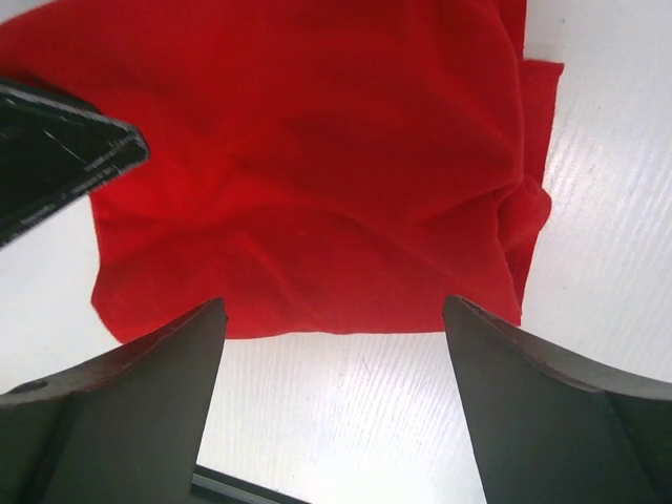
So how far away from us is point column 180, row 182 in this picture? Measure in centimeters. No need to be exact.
Point column 180, row 182 sits about 22 centimeters away.
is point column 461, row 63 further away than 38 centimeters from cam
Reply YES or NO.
NO
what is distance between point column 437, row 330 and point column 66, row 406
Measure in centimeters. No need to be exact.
Looks like 18 centimeters.
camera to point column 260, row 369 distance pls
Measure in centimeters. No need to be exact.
29 centimeters from the camera.
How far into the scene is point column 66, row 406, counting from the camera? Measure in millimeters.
I'd estimate 64 millimeters.
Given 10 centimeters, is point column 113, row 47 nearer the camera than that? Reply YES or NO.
NO
